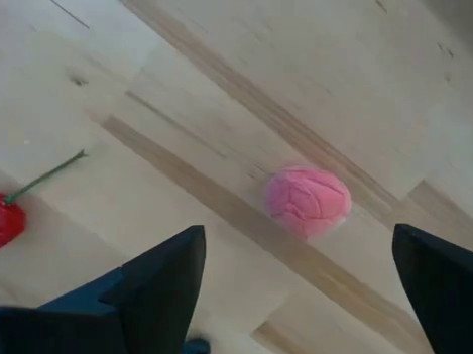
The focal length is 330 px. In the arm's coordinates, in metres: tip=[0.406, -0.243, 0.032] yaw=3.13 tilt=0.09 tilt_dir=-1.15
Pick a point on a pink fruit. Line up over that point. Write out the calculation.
Pink fruit: pixel (308, 195)
Going straight down, the gripper lands at: (302, 215)
Error right in the picture ≈ 0.002 m
Error up in the picture ≈ 0.009 m
Picture right, in the arm's axes = (cos(yaw), sin(yaw)) = (cos(3.13), sin(3.13)) = (-1.000, 0.012)
Picture up, in the arm's axes = (-sin(yaw), cos(yaw)) = (-0.012, -1.000)
Move = error right × picture right + error up × picture up = 0.002 × (-1.000, 0.012) + 0.009 × (-0.012, -1.000) = (-0.002, -0.009) m
New position = tip + move = (0.406, -0.243) + (-0.002, -0.009) = (0.404, -0.252) m
Length of the move = √((-0.002)² + (-0.009)²) = 0.009 m
Lined up before the move (within 0.02 m)? 0.009 < 0.02, so yes
